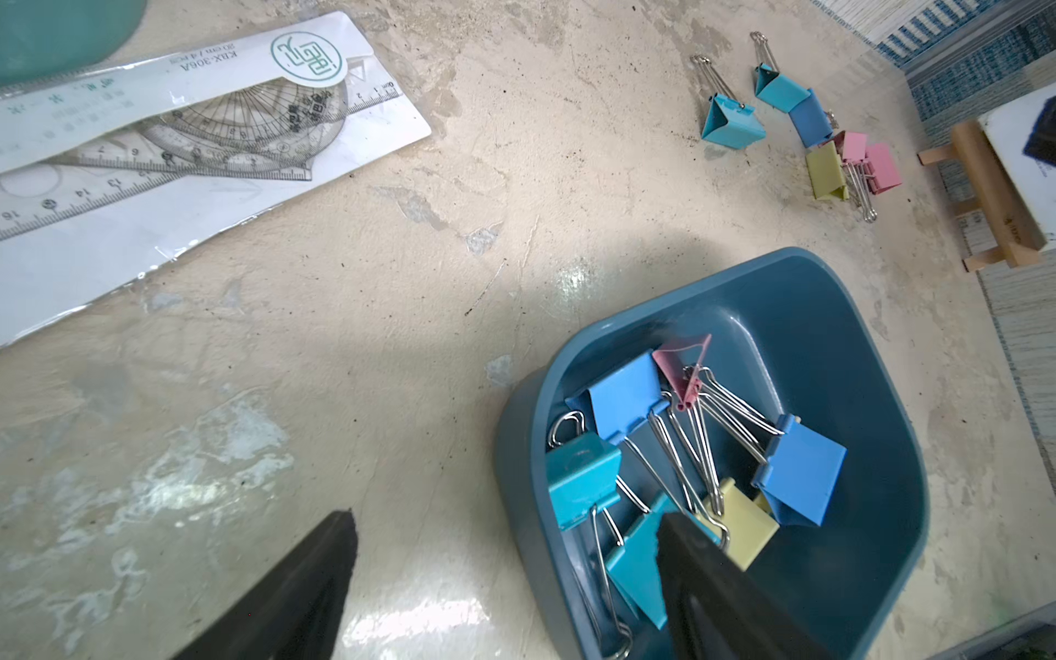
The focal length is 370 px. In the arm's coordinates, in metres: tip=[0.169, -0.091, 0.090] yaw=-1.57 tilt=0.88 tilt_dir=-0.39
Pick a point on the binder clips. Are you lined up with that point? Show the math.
Binder clips: pixel (623, 394)
Going straight down, the gripper lands at: (443, 499)
Offset right in the picture ≈ 0.089 m
Offset up in the picture ≈ 0.046 m
Picture right, in the arm's axes = (cos(yaw), sin(yaw)) = (cos(-1.57), sin(-1.57)) = (0.001, -1.000)
Picture up, in the arm's axes = (-sin(yaw), cos(yaw)) = (1.000, 0.001)
Move = offset right × picture right + offset up × picture up = 0.089 × (0.001, -1.000) + 0.046 × (1.000, 0.001) = (0.046, -0.089) m
Target = tip + move = (0.169, -0.091) + (0.046, -0.089) = (0.215, -0.180) m
Length of the move = √(0.046² + (-0.089)²) = 0.100 m
Lined up (within 0.02 m)? 0.100 ≥ 0.02, so no
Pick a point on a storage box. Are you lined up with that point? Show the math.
Storage box: pixel (846, 353)
Going straight down, the gripper lands at: (443, 499)
Offset right in the picture ≈ 0.228 m
Offset up in the picture ≈ 0.071 m
Picture right, in the arm's axes = (cos(yaw), sin(yaw)) = (cos(-1.57), sin(-1.57)) = (0.001, -1.000)
Picture up, in the arm's axes = (-sin(yaw), cos(yaw)) = (1.000, 0.001)
Move = offset right × picture right + offset up × picture up = 0.228 × (0.001, -1.000) + 0.071 × (1.000, 0.001) = (0.071, -0.228) m
Target = tip + move = (0.169, -0.091) + (0.071, -0.228) = (0.240, -0.319) m
Length of the move = √(0.071² + (-0.228)²) = 0.239 m
Lined up (within 0.02 m)? 0.239 ≥ 0.02, so no
